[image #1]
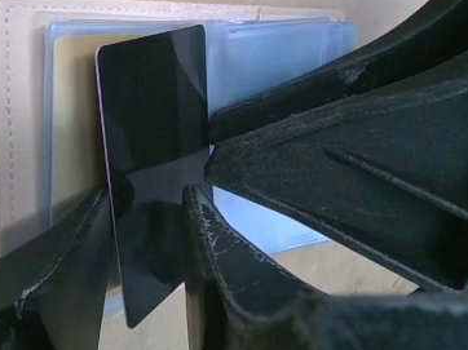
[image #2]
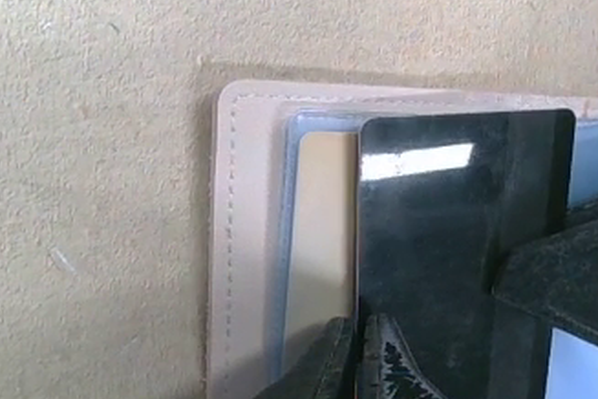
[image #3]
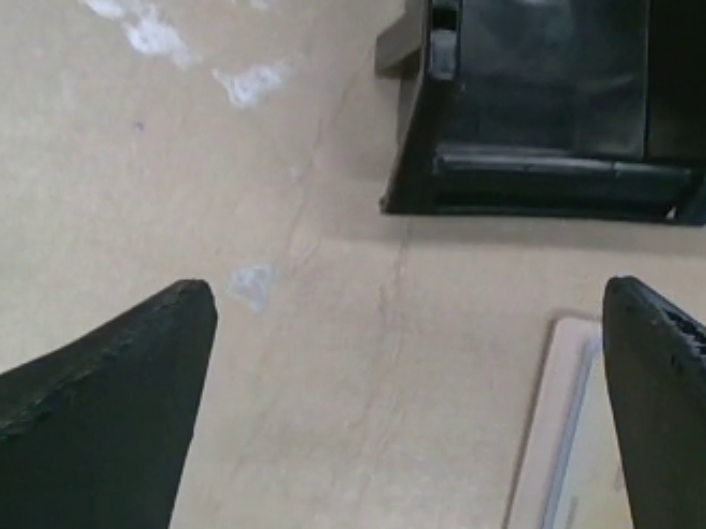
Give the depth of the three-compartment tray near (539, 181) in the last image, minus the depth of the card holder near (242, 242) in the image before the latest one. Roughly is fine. 13 centimetres
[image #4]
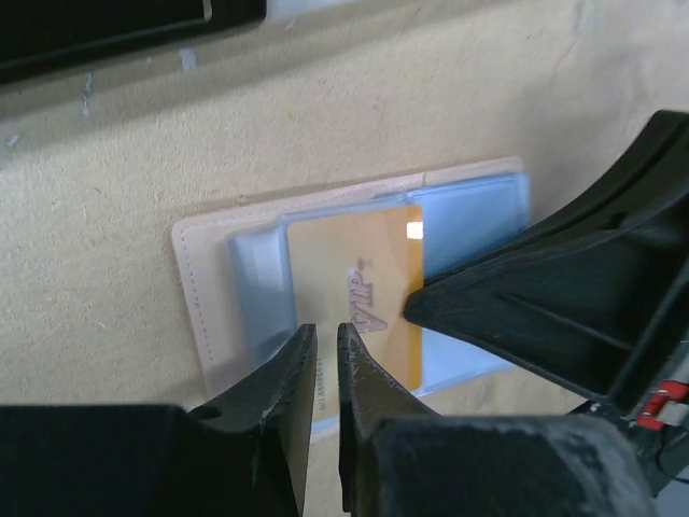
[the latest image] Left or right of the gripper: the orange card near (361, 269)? Right
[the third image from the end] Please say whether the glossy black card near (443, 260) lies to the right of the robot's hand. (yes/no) Yes
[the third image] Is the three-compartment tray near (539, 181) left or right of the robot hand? Right
